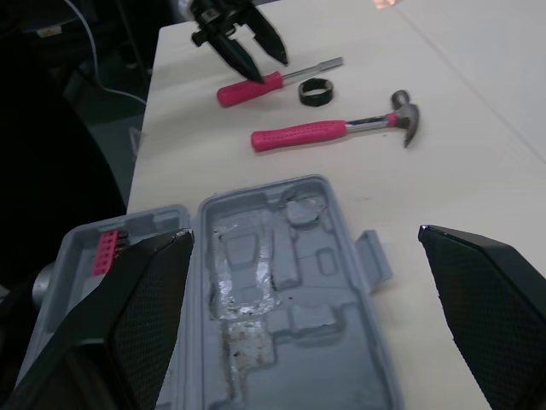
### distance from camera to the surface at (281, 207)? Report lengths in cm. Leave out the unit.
30.9

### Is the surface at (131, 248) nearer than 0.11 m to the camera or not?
Yes

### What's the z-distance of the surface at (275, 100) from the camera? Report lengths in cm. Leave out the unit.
43.7

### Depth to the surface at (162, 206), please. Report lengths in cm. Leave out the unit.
34.5

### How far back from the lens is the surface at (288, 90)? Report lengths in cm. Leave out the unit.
44.5

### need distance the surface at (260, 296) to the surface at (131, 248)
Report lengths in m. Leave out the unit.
0.188

